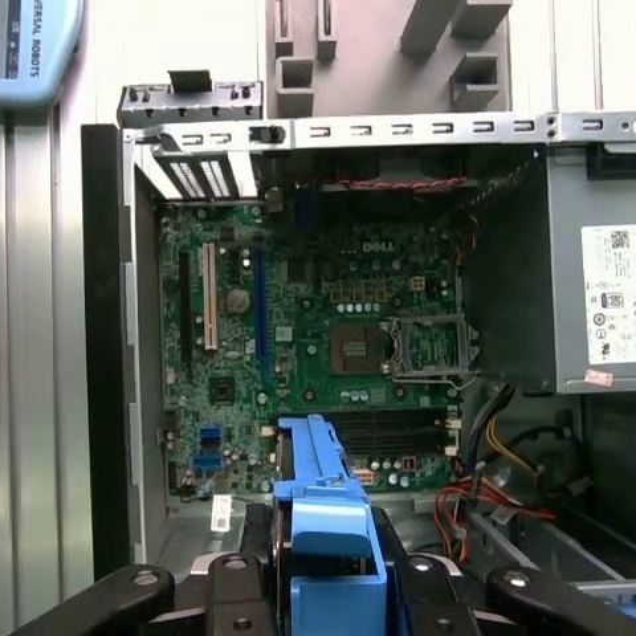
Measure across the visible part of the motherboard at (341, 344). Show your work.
Physical size: about 24.4 cm
Edge pixels: (165, 349), (467, 342)
Size in the image = sqrt((467 - 165)^2 + (349 - 342)^2) = 302 px
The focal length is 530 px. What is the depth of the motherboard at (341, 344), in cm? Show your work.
Depth = focal length * physical size / size in the image = 530 * 24.4 / 302 = 42.8 cm
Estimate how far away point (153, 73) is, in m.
0.46
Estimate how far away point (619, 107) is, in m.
0.46
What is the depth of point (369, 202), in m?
0.34
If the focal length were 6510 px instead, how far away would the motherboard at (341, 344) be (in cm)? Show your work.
Depth = focal length * physical size / size in the image = 6510 * 24.4 / 302 = 526.0 cm
